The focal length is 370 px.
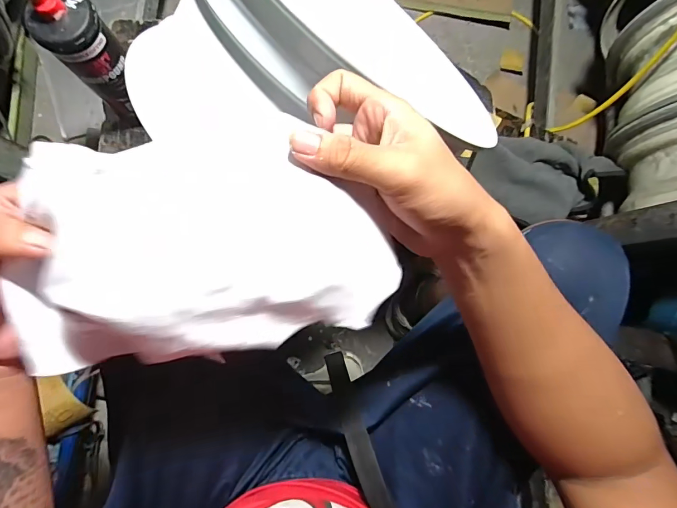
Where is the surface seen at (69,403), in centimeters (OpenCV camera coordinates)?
(-42.8, 23.6, 58.5)

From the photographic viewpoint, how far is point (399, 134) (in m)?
0.213

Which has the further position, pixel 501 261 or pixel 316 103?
pixel 501 261

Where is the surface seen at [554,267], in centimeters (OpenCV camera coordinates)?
(18.2, 1.1, 32.3)

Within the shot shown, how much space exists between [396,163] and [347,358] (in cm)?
66.0

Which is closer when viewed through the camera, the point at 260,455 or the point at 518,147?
the point at 260,455

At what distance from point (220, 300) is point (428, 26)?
0.993m

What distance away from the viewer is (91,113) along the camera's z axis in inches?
32.75

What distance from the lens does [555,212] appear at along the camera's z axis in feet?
2.196

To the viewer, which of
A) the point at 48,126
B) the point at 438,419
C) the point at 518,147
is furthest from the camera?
the point at 48,126

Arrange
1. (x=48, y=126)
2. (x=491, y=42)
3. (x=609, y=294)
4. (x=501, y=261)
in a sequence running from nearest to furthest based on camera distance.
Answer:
(x=501, y=261)
(x=609, y=294)
(x=48, y=126)
(x=491, y=42)

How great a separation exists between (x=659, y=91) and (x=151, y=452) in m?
0.830

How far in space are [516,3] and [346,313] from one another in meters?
1.136

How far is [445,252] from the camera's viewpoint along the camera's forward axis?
24.7 cm

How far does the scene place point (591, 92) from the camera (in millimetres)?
913

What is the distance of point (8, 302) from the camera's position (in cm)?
19.1

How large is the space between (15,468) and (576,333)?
386 mm

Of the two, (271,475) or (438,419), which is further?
(271,475)

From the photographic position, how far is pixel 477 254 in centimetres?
24.0

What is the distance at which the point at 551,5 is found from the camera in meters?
0.780

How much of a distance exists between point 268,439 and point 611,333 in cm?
34.9

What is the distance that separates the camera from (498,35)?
0.954 m

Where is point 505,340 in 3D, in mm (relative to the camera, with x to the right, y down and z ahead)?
(117, 60, 269)
